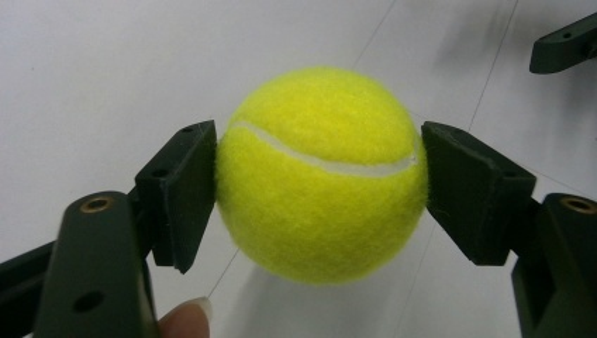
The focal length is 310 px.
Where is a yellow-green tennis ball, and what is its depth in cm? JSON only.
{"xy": [321, 164], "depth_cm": 6.6}
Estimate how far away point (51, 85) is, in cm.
20.3
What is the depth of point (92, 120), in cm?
19.3
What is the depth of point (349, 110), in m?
0.07
